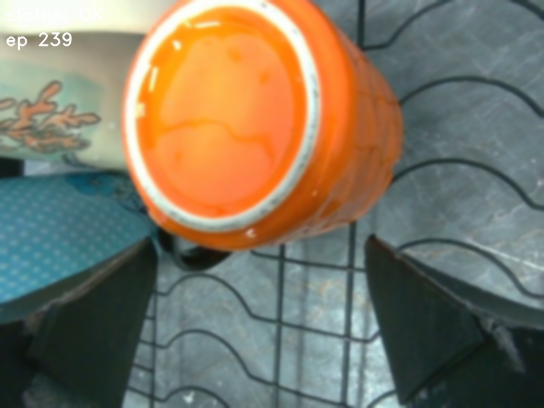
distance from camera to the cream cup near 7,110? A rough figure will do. I'd say 6 in.
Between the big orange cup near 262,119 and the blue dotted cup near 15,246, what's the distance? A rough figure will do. approx 5 in
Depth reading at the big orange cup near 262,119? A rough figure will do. About 4 in from the camera.
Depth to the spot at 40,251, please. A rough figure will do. I'd say 6 in.
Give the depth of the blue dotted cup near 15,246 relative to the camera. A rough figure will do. Somewhere near 6 in.
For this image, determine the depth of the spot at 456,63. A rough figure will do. Roughly 7 in from the viewpoint.
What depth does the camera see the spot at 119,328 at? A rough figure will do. It's roughly 4 in from the lens.
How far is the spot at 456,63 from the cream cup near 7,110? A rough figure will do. Just about 8 in.
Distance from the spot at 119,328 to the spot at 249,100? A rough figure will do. 3 in
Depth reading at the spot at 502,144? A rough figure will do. Roughly 7 in.
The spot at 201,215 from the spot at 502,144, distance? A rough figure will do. About 6 in, straight-line.
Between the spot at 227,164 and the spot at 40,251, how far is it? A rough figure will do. Looks like 4 in.
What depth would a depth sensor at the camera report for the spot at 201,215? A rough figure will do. About 4 in.
